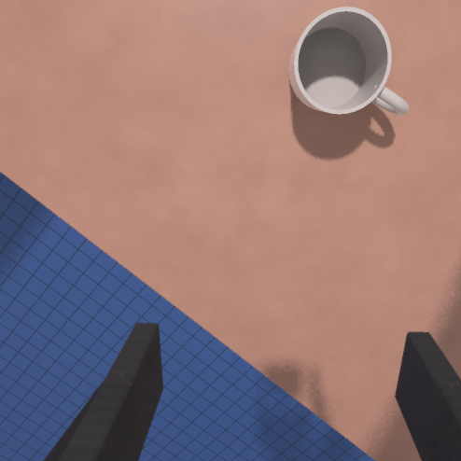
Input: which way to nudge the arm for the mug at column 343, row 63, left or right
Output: right
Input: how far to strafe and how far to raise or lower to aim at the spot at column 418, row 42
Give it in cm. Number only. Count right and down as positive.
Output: [+13.7, -10.4]
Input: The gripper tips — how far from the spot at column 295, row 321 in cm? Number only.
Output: 39.4
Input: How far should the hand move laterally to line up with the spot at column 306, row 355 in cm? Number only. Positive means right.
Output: +4.6
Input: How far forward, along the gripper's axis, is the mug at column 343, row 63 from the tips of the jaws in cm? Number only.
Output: 34.4
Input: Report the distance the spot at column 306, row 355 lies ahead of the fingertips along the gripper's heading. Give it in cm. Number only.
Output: 34.2
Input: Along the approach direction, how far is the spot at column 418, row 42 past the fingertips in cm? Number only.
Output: 34.9
